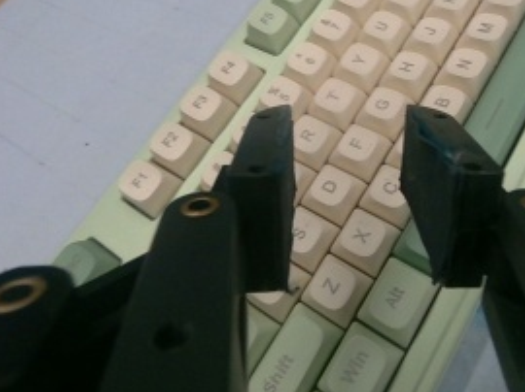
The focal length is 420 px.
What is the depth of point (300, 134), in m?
0.159
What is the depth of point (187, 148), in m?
0.162
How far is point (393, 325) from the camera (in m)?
0.124
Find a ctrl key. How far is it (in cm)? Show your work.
Position in the image: (282, 381)
Endpoints: (269, 347), (315, 376)
Span in the image = sqrt((315 - 269)**2 + (376 - 347)**2) = 54 px
Actual span ~ 1.6 cm
Distance = focal length * actual span / span in the image = 420 * 1.6 / 54 = 12.4 cm
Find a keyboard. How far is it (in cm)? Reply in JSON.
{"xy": [454, 24], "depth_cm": 17.0}
